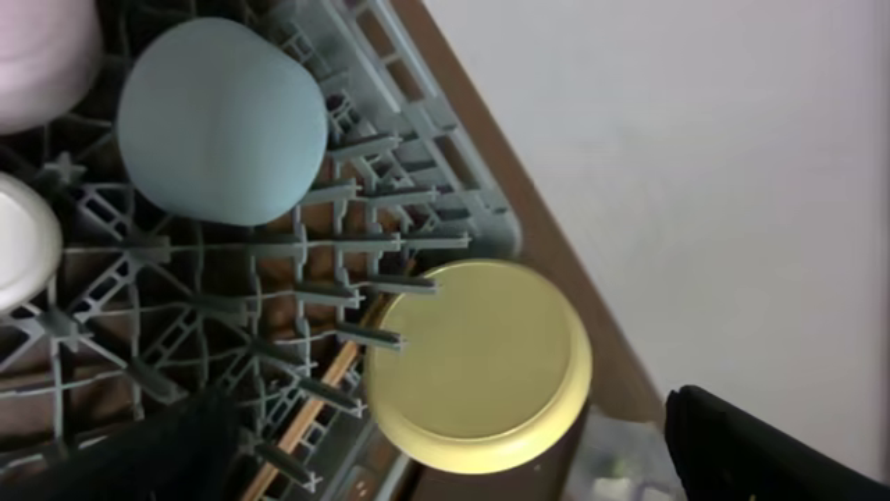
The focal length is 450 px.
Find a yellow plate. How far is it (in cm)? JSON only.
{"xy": [477, 397], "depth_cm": 32.5}
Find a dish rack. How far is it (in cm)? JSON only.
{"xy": [187, 305], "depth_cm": 30.1}
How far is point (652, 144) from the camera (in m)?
0.501
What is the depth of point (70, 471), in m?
0.061
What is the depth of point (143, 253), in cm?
27.7
